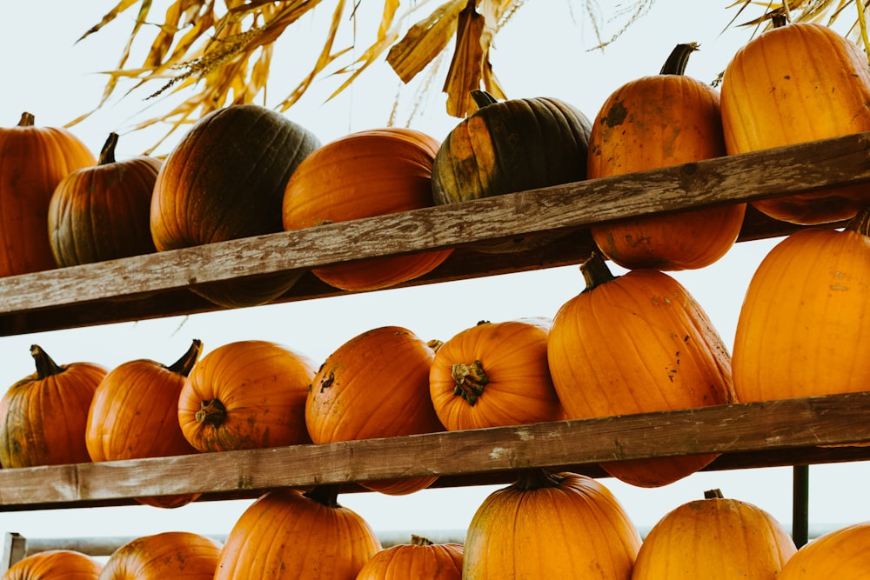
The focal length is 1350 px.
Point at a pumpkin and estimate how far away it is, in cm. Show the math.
Pixel: (638, 359)
Edges: (591, 258), (692, 472)
Size in pixels = √((692 - 591)² + (472 - 258)²) = 237 px
Actual size ≈ 32.3 cm
Depth = focal length × actual size / size in pixels = 1350 × 32.3 / 237 = 184.0 cm
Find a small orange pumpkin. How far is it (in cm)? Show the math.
Pixel: (246, 397)
Edges: (178, 416), (312, 378)
Size in pixels = √((312 - 178)² + (416 - 378)²) = 139 px
Actual size ≈ 21.6 cm
Depth = focal length × actual size / size in pixels = 1350 × 21.6 / 139 = 209.8 cm
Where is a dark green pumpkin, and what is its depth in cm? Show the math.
Pixel: (229, 190)
Edges: (203, 296), (251, 104)
Size in pixels = √((251 - 203)² + (296 - 104)²) = 198 px
Actual size ≈ 31.2 cm
Depth = focal length × actual size / size in pixels = 1350 × 31.2 / 198 = 212.7 cm
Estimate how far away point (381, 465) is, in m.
1.860
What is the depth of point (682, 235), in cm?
185.9
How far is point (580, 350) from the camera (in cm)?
184.8
